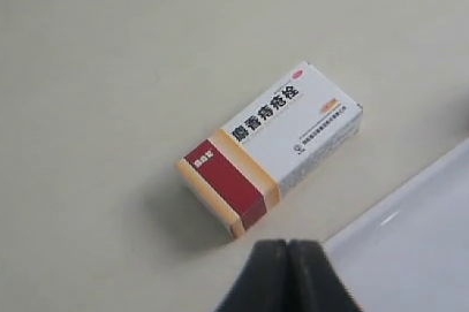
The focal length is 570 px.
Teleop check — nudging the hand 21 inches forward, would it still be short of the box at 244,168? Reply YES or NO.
NO
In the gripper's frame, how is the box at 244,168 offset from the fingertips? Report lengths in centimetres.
left: 3 / down: 8 / forward: 24
